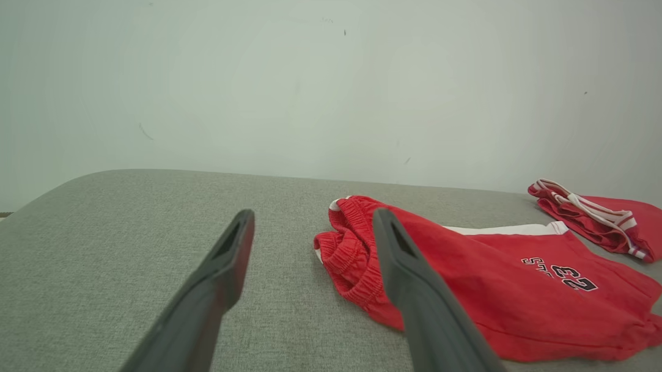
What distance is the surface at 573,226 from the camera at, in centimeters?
The camera is 41.8 centimeters from the surface at 573,226.
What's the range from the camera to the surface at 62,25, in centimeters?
47.3 centimeters or so.
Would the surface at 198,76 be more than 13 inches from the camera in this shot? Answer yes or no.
Yes.
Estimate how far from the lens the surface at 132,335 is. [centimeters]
The surface at 132,335 sits about 19.1 centimeters away.
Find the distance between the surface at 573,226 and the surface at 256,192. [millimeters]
roughly 433 millimeters
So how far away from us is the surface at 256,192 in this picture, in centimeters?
Somewhere near 39.1 centimeters.
